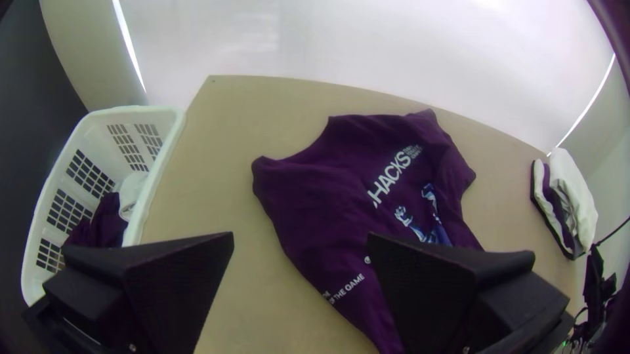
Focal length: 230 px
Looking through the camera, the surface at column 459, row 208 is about 30.9 cm away.
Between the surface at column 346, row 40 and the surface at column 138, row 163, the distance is 66.9 cm.
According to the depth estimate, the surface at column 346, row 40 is 48.1 cm from the camera.
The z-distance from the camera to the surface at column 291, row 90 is 45.8 cm.
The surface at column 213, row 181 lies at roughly 33.6 cm from the camera.
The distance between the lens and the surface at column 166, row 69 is 59.7 cm.
